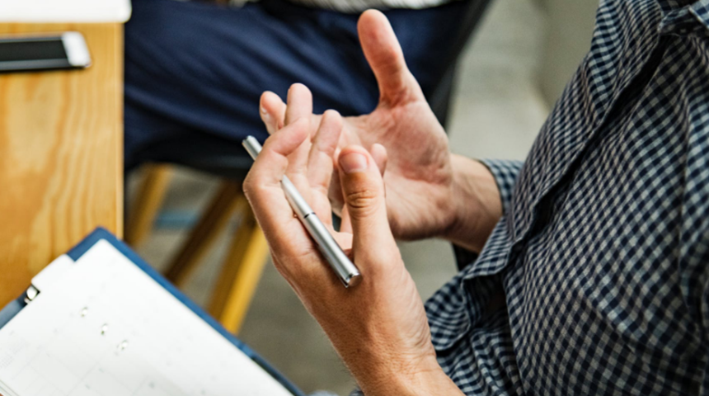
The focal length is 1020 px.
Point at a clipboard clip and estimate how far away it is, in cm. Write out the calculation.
Location: (48, 276)
Edges: (25, 299), (69, 257)
Size in pixels = √((69 − 25)² + (299 − 257)²) = 61 px
Actual size ≈ 4.5 cm
Depth = focal length × actual size ÷ size in pixels = 1020 × 4.5 ÷ 61 = 75.2 cm
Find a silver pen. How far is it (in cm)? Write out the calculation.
Location: (314, 225)
Edges: (248, 136), (355, 285)
Size in pixels = √((355 − 248)² + (285 − 136)²) = 183 px
Actual size ≈ 13.3 cm
Depth = focal length × actual size ÷ size in pixels = 1020 × 13.3 ÷ 183 = 74.1 cm
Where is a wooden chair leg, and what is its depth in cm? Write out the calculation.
Location: (240, 271)
Edges: (227, 329), (245, 197)
Size in pixels = √((245 − 227)² + (329 − 197)²) = 133 px
Actual size ≈ 16.7 cm
Depth = focal length × actual size ÷ size in pixels = 1020 × 16.7 ÷ 133 = 128.1 cm
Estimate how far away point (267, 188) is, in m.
0.76
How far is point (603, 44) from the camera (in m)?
0.83
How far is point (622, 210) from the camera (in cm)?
72.1
